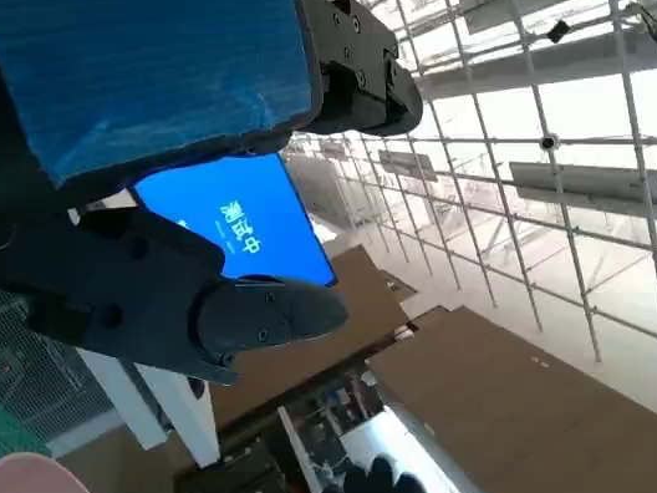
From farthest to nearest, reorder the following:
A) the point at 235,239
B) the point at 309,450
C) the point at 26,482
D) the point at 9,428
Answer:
the point at 309,450 → the point at 235,239 → the point at 9,428 → the point at 26,482

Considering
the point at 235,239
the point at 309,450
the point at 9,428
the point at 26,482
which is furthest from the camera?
the point at 309,450

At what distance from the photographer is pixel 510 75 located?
310.6 centimetres

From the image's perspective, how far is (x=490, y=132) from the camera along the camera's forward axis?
379.9cm

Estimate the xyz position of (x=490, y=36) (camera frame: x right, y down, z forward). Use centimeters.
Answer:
(104.8, -135.3, 316.7)

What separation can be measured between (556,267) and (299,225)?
10.308ft

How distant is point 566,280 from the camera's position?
11.849ft

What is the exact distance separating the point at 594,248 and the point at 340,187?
2939 mm

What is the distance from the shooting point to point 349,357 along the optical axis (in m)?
3.346

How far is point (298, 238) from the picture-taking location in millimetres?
1149

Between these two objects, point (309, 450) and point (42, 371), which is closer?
point (42, 371)

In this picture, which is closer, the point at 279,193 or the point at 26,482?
the point at 26,482

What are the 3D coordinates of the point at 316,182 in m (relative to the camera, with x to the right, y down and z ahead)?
(-0.136, -0.733, 5.625)

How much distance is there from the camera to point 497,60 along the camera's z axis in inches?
124.65

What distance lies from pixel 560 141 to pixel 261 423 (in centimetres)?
273.1

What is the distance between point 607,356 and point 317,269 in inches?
105.83

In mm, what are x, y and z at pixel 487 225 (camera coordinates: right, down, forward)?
(1396, -180, 4313)

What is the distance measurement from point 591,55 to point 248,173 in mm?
2236

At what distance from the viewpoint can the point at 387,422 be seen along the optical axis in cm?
299.9

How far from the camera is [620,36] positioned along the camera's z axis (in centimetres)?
229.1

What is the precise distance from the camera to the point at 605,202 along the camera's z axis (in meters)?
3.097

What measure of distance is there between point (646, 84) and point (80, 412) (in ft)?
9.607
